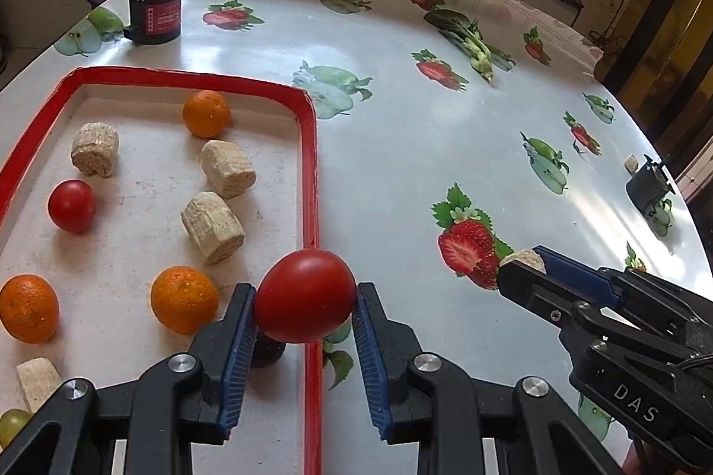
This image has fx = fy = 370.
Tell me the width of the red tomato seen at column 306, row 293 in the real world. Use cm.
3 centimeters
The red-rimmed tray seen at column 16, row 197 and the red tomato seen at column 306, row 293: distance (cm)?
22 centimeters
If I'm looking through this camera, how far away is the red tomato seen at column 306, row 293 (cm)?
11 centimeters
